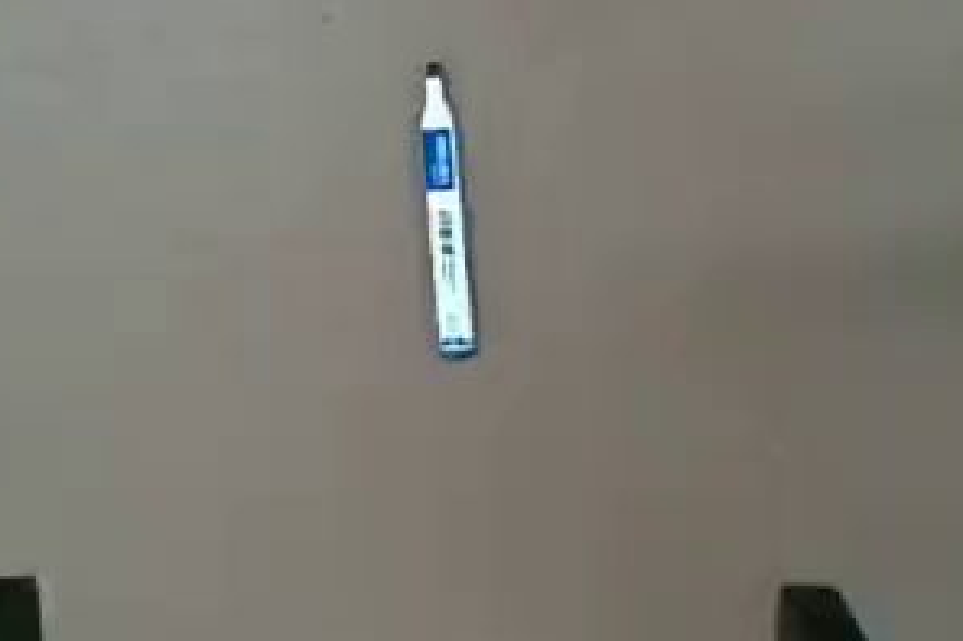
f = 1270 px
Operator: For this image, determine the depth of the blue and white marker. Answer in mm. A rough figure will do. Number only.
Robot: 583
